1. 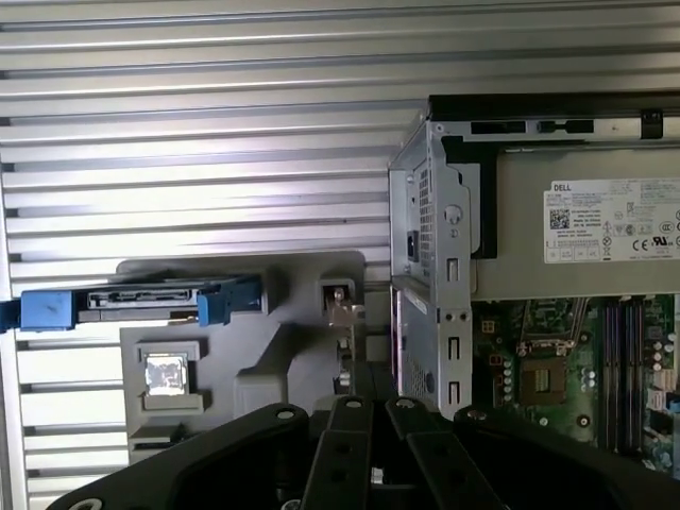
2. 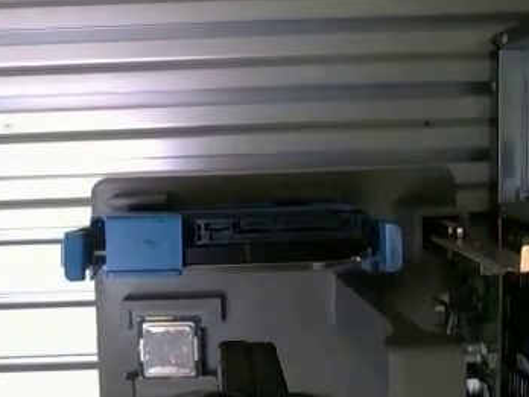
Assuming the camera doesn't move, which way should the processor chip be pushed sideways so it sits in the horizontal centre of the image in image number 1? Right
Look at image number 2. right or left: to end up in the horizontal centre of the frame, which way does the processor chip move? Right
